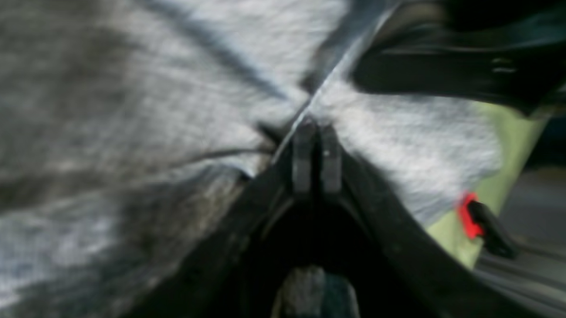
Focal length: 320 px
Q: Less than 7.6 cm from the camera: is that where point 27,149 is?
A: no
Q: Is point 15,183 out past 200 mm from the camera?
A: no
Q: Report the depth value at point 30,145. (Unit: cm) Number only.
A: 10.1
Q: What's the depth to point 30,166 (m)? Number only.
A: 0.101
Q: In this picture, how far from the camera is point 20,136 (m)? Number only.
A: 0.100
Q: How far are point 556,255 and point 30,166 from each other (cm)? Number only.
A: 40.4
